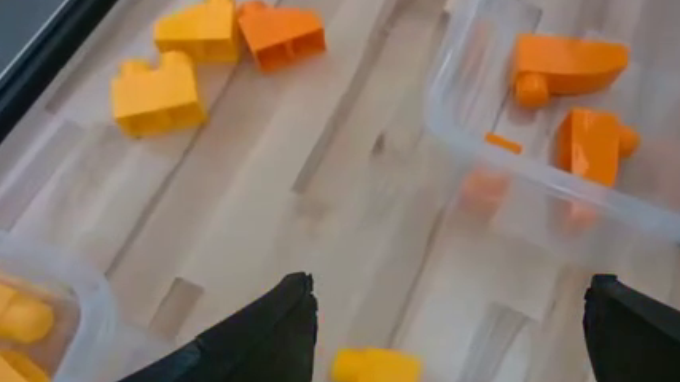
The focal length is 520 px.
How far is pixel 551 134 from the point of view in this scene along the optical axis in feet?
1.392

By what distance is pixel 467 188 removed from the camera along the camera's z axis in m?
0.411

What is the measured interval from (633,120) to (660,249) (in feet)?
0.388

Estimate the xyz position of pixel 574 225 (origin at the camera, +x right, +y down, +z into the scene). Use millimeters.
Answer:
(188, 27, 394)

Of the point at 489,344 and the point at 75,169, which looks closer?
the point at 489,344

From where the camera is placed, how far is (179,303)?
39.1 cm

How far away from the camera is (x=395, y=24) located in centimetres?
47.7

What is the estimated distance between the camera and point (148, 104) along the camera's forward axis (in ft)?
1.379

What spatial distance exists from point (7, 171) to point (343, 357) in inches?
12.03

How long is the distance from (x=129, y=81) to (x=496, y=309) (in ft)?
1.098

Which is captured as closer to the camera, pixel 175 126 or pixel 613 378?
pixel 613 378

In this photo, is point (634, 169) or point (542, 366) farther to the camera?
point (634, 169)

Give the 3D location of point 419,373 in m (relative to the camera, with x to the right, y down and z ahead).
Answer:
(0.057, 0.130, 0.360)

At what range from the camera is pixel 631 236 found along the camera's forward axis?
388 mm

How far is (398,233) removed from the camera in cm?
40.1

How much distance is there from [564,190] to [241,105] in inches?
11.37

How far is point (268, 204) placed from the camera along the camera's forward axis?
1.368 feet
